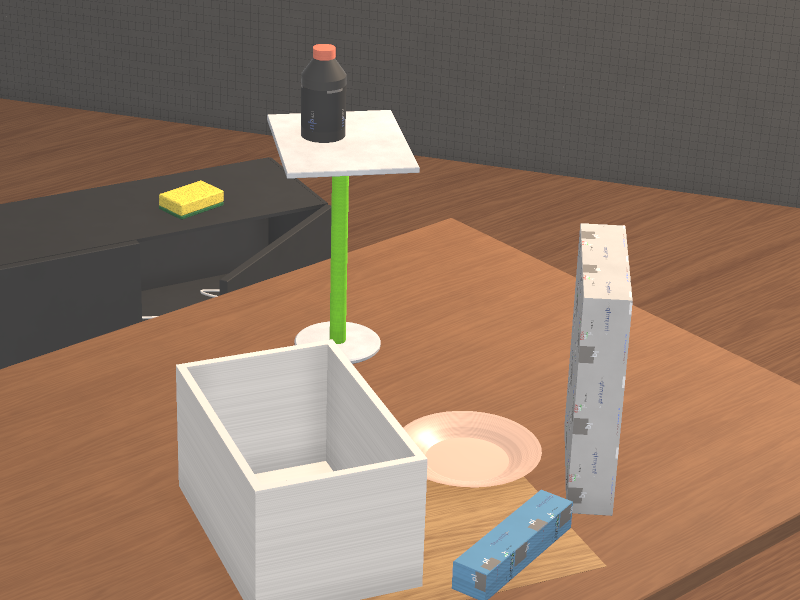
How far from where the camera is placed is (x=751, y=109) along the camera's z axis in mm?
4783

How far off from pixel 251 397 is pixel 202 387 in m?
0.067

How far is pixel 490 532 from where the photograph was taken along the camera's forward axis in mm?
2219

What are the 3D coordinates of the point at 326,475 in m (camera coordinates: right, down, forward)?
(-0.080, 0.190, 2.072)

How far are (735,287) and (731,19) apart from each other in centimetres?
71.4

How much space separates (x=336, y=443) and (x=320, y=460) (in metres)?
0.057

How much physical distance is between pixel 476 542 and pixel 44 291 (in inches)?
42.13

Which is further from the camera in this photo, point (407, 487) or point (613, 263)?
point (613, 263)

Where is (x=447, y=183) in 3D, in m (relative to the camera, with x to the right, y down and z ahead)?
(0.123, -0.301, 4.934)

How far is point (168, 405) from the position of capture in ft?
8.331

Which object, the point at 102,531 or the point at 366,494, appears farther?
the point at 102,531

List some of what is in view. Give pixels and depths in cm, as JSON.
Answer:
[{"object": "bottle", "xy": [323, 97], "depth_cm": 252.7}, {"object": "plate", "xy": [474, 448], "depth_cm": 245.5}]

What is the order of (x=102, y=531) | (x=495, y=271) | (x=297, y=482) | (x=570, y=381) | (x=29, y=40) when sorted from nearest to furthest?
(x=297, y=482), (x=102, y=531), (x=570, y=381), (x=495, y=271), (x=29, y=40)

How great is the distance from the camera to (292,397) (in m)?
2.358

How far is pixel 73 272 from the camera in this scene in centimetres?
301.3

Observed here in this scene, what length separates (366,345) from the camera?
2691 mm

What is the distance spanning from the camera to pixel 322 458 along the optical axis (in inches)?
95.08

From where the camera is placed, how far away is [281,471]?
2393mm
